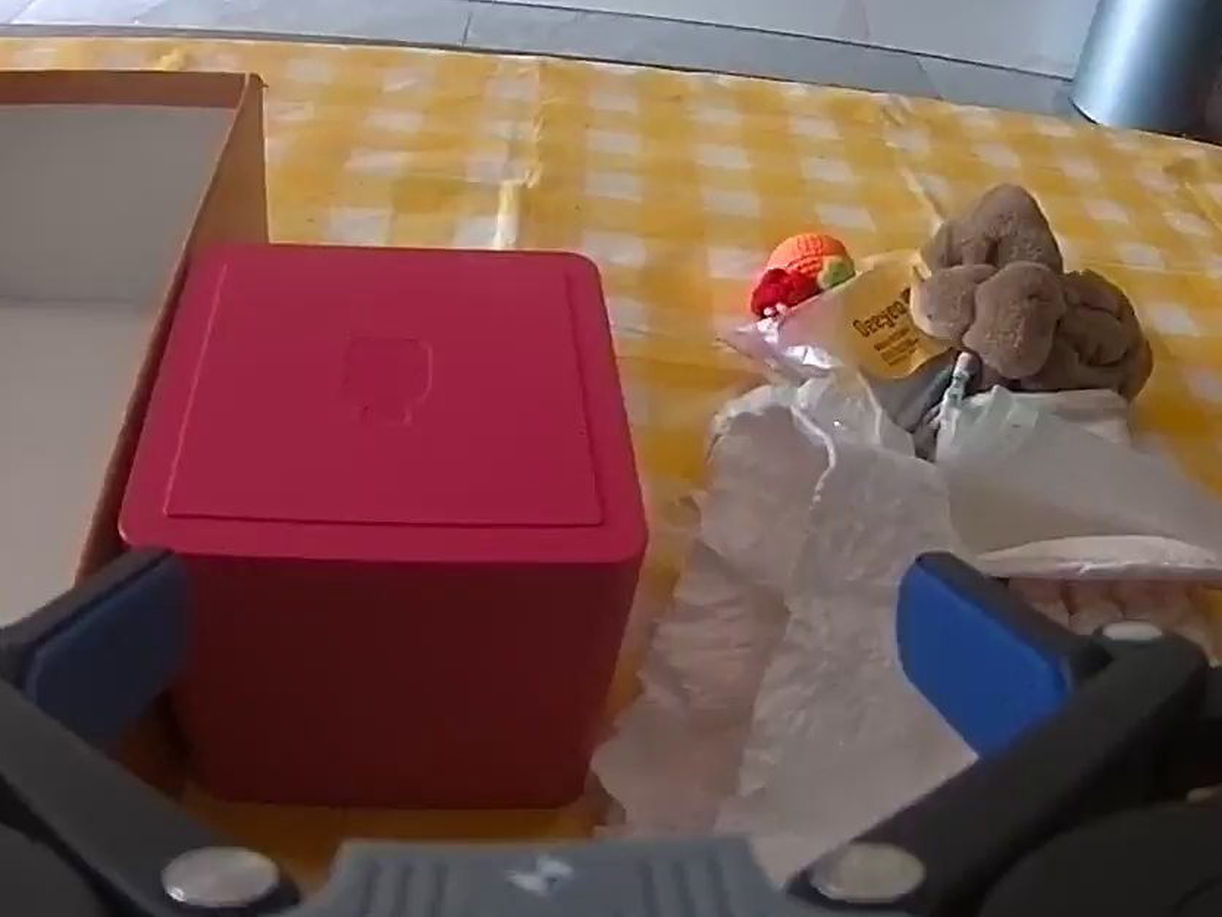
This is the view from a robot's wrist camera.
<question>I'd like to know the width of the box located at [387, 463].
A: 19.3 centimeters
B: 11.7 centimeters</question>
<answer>B</answer>
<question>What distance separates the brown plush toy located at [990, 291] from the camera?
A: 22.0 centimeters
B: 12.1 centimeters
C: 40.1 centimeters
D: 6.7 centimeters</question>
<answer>C</answer>
